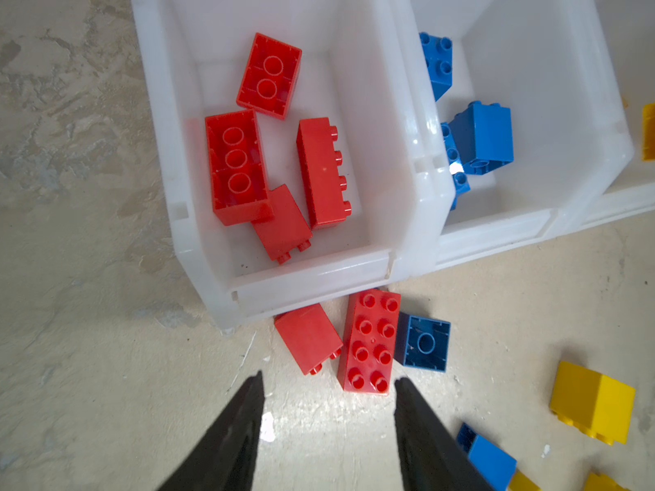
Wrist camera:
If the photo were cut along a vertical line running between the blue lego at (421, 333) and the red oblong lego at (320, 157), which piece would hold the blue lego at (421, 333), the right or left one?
right
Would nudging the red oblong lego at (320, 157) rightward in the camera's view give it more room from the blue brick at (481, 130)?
no
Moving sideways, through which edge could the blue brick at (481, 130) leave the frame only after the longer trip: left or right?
left
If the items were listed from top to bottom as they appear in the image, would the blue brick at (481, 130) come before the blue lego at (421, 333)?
yes
